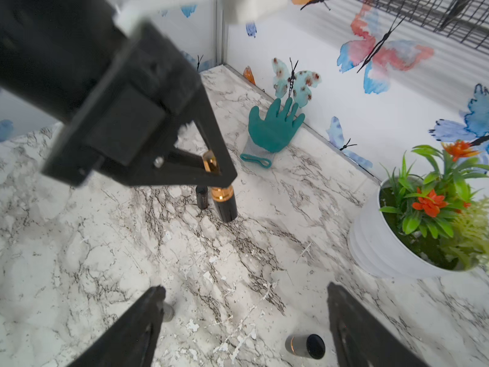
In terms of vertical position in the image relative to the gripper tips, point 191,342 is further down.
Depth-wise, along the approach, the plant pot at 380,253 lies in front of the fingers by 14 cm.
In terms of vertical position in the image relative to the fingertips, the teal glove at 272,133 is further up.
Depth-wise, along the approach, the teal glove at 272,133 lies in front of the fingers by 40 cm.
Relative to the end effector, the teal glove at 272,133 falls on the right.
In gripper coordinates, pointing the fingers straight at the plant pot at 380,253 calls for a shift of 18 cm to the right and 11 cm down.
